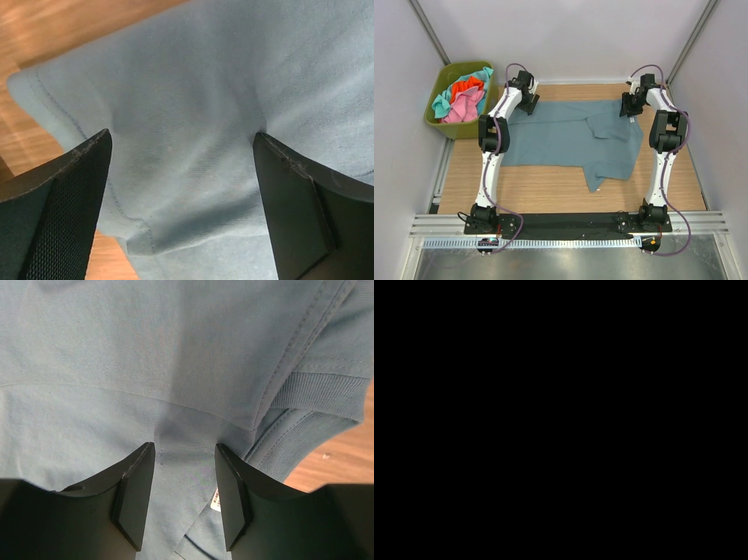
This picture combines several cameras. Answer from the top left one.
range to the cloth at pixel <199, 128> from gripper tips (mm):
9
